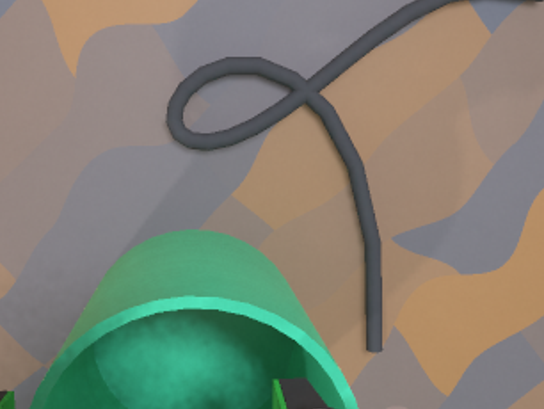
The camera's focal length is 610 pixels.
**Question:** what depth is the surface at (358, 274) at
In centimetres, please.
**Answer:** 24.6 cm.

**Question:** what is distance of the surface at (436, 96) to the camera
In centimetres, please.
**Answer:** 24.1 cm.

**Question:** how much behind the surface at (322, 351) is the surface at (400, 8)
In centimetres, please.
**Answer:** 8.7 cm.

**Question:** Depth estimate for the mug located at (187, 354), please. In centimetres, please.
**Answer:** 23.7 cm.

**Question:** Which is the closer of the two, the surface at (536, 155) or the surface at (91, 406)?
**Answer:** The surface at (91, 406).

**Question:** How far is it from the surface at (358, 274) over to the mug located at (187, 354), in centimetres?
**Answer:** 7.5 cm.

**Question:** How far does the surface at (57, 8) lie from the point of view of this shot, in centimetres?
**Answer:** 21.9 cm.

